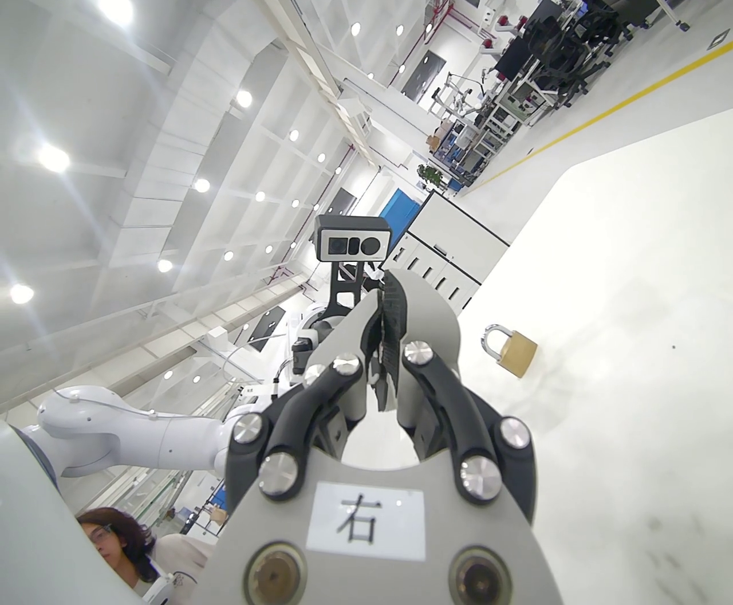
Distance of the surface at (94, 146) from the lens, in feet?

8.0 ft

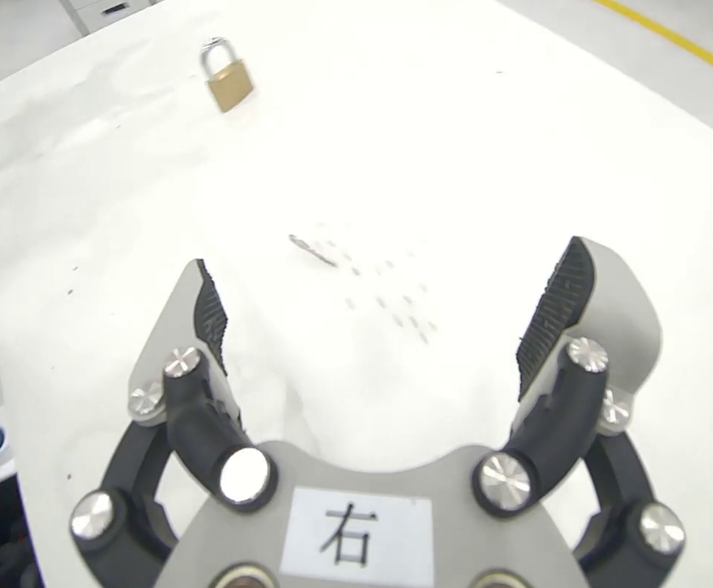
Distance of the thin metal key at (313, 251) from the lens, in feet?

0.9 ft

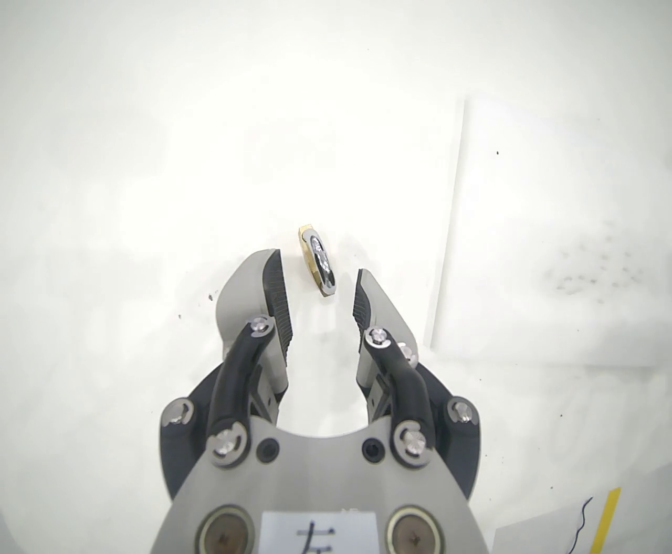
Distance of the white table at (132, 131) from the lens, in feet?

0.5 ft

